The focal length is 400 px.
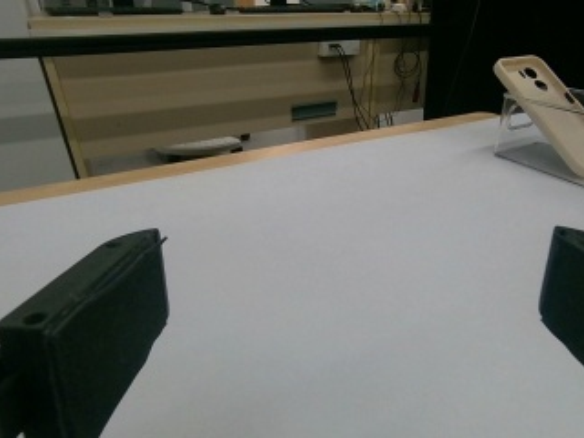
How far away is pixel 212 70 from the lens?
1.41 m

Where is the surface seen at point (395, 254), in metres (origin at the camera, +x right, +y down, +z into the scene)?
(0.077, 0.027, 0.292)

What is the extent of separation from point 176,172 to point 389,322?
0.35 m

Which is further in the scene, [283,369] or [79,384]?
[283,369]

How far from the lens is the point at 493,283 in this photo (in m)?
0.26

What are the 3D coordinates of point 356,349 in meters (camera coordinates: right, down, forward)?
(0.035, 0.071, 0.213)

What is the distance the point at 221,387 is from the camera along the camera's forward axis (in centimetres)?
19.6

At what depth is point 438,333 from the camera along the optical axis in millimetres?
220

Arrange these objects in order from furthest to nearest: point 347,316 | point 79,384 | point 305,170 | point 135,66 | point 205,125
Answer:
1. point 205,125
2. point 135,66
3. point 305,170
4. point 347,316
5. point 79,384

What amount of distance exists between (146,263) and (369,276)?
20.6cm

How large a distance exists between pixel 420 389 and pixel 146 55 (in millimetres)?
1377

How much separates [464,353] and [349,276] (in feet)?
0.29

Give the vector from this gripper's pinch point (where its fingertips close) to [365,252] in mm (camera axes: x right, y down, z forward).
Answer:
(40, 18, 182)

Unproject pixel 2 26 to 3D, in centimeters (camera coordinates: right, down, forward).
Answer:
(-77.0, -51.4, 108.9)

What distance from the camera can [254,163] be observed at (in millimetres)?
466

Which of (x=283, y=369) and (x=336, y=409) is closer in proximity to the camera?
(x=336, y=409)

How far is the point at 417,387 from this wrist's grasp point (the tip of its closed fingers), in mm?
117

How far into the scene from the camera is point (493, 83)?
1.27 metres

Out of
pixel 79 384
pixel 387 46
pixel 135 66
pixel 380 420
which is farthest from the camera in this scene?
pixel 387 46

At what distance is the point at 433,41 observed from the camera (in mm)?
1445

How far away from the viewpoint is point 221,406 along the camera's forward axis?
18.6 centimetres

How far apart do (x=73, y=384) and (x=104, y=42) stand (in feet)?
3.60

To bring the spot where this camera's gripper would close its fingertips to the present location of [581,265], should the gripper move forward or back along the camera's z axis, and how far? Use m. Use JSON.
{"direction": "back", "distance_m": 0.034}

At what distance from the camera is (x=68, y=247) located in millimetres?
314

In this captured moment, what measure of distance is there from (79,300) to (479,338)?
21.2 cm

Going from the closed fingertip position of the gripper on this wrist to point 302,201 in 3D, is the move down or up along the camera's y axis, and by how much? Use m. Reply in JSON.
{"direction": "up", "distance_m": 0.024}
